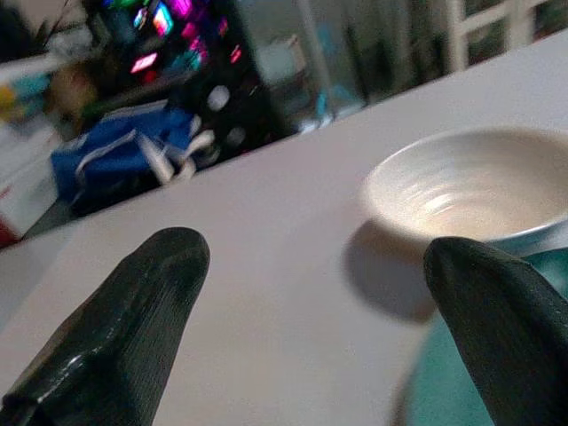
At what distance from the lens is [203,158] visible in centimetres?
77.5

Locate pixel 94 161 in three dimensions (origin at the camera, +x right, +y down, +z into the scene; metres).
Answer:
(-0.365, -0.103, 0.679)

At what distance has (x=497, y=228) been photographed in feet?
0.919

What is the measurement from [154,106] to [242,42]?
35.5 cm

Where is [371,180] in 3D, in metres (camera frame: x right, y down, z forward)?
(0.071, -0.028, 0.297)

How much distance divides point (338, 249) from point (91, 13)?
1.088m

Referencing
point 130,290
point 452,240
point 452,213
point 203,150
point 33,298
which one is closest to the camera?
point 130,290

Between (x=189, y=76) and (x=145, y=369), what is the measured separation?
90.7 cm

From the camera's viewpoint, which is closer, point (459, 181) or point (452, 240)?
point (452, 240)

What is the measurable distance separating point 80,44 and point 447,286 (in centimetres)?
125.2

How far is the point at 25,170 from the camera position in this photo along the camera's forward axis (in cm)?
77.4

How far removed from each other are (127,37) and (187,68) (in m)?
0.248

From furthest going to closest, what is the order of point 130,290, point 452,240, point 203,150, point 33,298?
1. point 203,150
2. point 33,298
3. point 452,240
4. point 130,290

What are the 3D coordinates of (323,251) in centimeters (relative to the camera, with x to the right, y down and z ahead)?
(3.5, 3.4, 33.4)

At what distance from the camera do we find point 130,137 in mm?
684

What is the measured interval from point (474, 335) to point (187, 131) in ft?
2.623

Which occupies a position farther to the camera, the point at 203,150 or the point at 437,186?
the point at 203,150

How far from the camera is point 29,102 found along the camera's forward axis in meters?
0.839

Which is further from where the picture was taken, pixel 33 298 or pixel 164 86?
pixel 164 86

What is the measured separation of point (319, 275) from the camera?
0.310 metres

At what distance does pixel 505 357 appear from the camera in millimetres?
70

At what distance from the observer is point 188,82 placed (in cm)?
86.5

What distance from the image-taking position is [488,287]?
0.074 m
